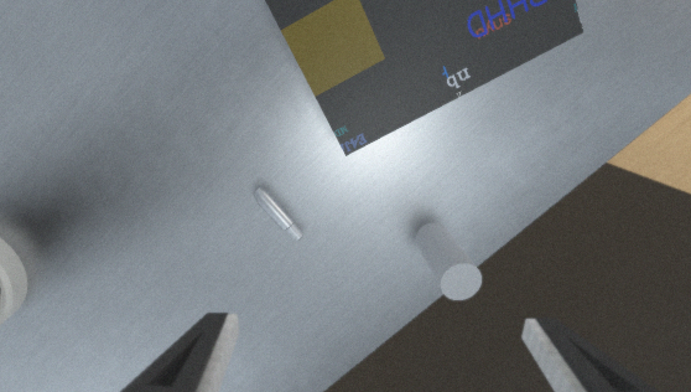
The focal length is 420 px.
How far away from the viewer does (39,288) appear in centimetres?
31.9

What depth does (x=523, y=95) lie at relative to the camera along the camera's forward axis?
30.2 cm

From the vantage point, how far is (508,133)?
1.015 ft

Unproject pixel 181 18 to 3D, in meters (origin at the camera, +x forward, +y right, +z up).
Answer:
(0.270, -0.102, 0.110)

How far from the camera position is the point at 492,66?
262mm

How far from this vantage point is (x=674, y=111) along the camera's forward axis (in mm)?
1020

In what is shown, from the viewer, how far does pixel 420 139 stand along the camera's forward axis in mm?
306

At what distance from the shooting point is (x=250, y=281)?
331 millimetres

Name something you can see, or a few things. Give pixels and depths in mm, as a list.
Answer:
- plug (277, 213): 302 mm
- cylinder (448, 262): 268 mm

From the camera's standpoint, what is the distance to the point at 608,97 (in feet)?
1.006
